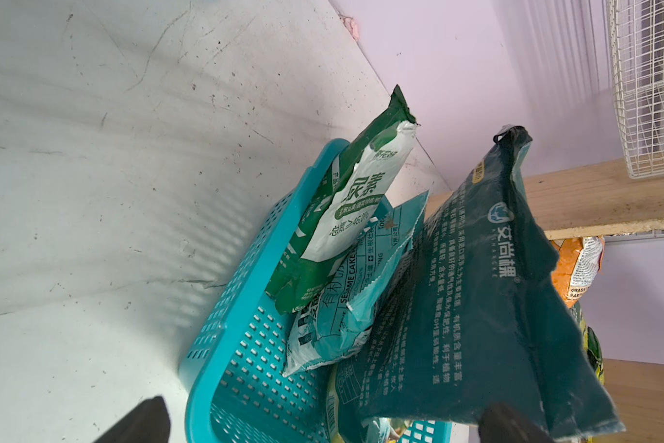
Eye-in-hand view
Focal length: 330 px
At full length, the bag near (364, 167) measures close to 0.215 metres.
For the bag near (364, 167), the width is 0.051 metres.
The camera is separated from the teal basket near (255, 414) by 0.317 metres.
